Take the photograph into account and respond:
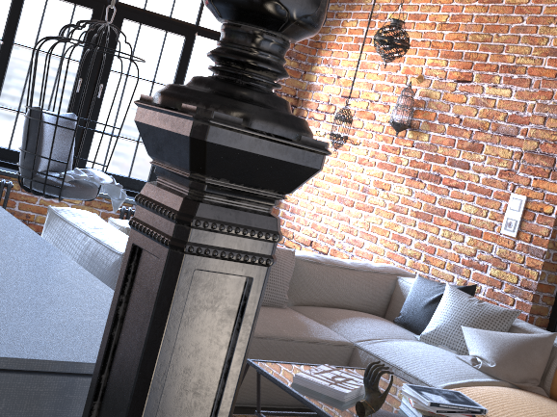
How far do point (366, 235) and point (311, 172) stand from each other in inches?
204

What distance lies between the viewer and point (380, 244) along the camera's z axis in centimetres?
612

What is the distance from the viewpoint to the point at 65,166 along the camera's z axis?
5.74m

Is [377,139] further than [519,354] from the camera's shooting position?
Yes

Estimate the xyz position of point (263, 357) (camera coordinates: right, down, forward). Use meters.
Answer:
(-0.07, 0.71, 4.10)

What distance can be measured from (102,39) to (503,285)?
3.88 m

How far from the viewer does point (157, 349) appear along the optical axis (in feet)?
3.49

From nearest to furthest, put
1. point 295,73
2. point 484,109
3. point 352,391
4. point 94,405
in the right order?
point 94,405 < point 352,391 < point 484,109 < point 295,73

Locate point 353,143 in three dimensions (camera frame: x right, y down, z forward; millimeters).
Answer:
(579, -507, 6576)

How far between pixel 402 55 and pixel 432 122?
0.51 meters

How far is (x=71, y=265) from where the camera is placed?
2.11m

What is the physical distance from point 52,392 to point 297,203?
5730 mm

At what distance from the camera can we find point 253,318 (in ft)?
3.70

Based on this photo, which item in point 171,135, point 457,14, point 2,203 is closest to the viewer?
point 171,135

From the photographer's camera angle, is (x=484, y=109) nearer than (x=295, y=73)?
Yes

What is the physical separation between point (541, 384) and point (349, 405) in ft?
5.40

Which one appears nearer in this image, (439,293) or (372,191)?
(439,293)

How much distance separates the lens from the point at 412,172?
5955mm

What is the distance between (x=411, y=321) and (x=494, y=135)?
1.35 meters

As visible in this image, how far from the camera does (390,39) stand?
18.8 feet

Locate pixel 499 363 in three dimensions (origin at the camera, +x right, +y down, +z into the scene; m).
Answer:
(1.09, 0.77, 4.20)

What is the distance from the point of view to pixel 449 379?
4005 mm

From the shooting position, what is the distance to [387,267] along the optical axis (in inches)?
217
